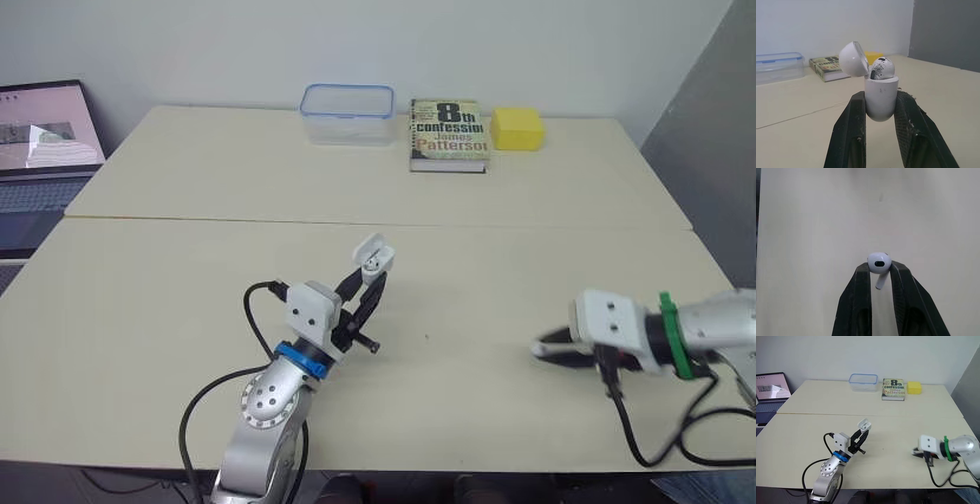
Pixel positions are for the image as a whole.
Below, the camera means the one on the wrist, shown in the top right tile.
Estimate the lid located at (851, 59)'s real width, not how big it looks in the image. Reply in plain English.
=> A gripper closing on the lid located at (851, 59) needs an opening of about 1.6 centimetres.
